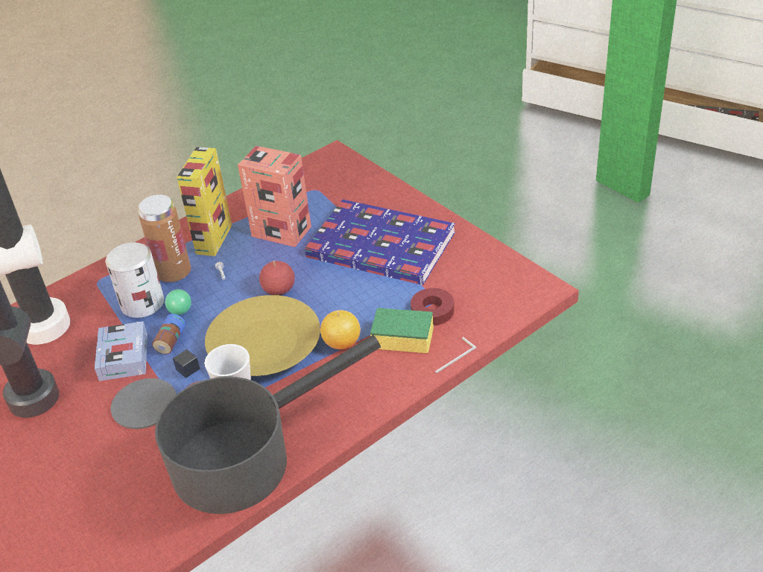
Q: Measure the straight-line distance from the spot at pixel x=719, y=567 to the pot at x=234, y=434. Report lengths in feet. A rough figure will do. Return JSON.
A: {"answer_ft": 4}
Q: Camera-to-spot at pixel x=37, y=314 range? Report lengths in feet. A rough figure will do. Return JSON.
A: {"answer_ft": 5}
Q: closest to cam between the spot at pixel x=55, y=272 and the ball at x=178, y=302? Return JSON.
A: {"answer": "ball at x=178, y=302"}
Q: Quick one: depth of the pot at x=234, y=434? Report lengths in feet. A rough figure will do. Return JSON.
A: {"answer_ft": 5}
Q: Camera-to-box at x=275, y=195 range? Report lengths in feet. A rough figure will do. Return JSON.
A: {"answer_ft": 6}
